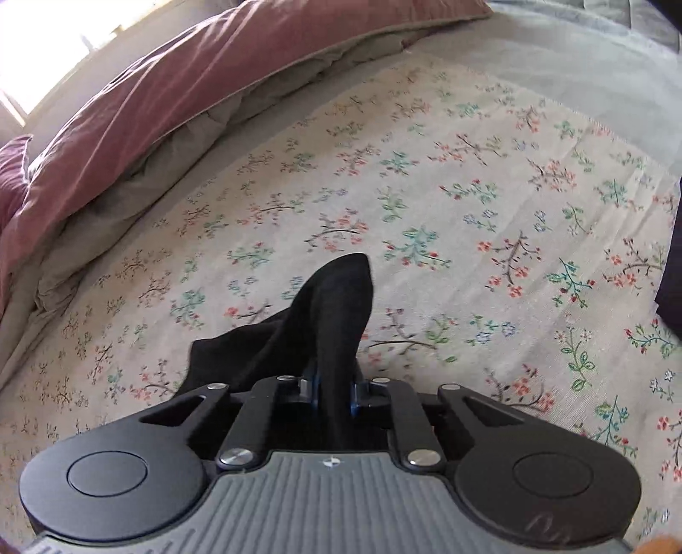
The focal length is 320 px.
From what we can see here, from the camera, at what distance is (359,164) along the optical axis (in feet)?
1.023

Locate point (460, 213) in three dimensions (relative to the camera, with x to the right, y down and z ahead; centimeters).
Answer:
(10.5, -6.3, 24.1)

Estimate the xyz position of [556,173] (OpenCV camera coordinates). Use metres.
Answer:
(0.210, -0.109, 0.228)

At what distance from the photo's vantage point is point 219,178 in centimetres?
38.9

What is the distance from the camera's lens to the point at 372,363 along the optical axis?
0.660 feet

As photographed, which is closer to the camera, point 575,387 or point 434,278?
point 575,387

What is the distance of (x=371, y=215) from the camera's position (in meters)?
0.269

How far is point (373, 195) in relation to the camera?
0.281 meters

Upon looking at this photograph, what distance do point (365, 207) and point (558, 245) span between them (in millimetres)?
168

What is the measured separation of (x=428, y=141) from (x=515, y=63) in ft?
0.923

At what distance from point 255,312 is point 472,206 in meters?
0.199

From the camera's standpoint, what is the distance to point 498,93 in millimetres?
313

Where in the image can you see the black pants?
(323, 315)

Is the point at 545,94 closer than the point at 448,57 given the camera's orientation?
Yes

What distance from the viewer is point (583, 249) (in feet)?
0.612

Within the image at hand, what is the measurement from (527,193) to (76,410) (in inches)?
20.65

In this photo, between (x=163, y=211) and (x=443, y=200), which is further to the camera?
(x=163, y=211)

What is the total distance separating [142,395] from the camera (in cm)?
24.5
